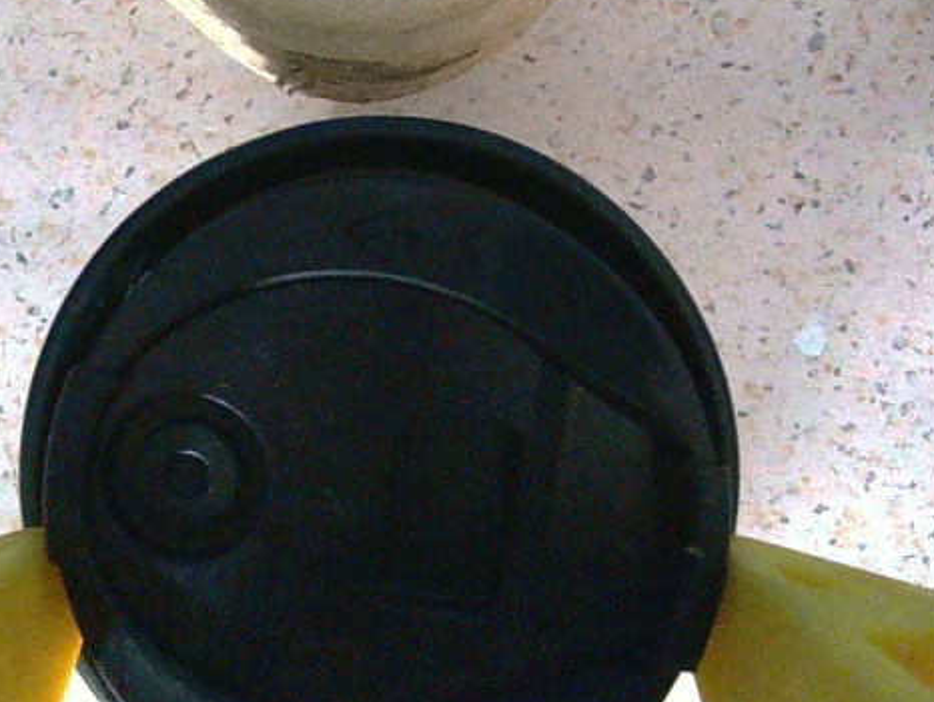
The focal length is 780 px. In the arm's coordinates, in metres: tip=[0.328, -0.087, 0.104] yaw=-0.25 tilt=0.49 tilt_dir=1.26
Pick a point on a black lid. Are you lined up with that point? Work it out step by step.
Black lid: at (379, 452)
Where the gripper would land: (379, 576)
Error right in the image ≈ 0.000 m
Error up in the image ≈ 0.016 m
Image right, in the arm's axes = (cos(yaw), sin(yaw)) = (cos(-0.25), sin(-0.25)) = (0.969, -0.247)
Image up, in the arm's axes = (-sin(yaw), cos(yaw)) = (0.247, 0.969)
Move = error right · image right + error up · image up = 0.000 · (0.969, -0.247) + 0.016 · (0.247, 0.969) = (0.004, 0.016) m
Target = tip + move = (0.328, -0.087) + (0.004, 0.016) = (0.332, -0.071) m
Distance to move = √(0.004² + 0.016²) = 0.016 m
Lined up (within 0.02 m)? 0.016 < 0.02, so yes
